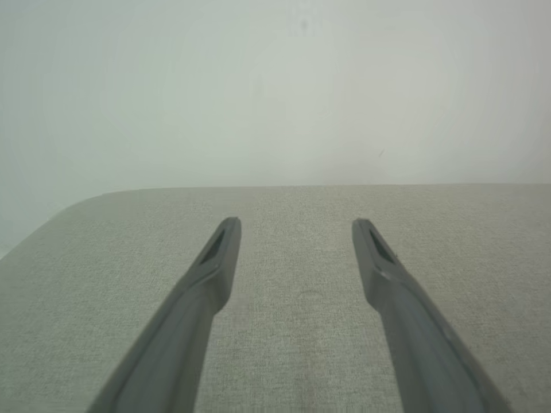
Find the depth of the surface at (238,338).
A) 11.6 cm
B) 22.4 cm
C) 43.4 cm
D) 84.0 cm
B) 22.4 cm
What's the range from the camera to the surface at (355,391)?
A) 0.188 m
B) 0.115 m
A) 0.188 m
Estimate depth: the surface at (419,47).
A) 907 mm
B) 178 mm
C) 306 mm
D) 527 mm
D) 527 mm
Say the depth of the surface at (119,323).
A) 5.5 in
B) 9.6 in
B) 9.6 in
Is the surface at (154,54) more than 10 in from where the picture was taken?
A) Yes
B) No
A) Yes
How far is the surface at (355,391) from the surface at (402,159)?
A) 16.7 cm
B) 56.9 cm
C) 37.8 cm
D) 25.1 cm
B) 56.9 cm
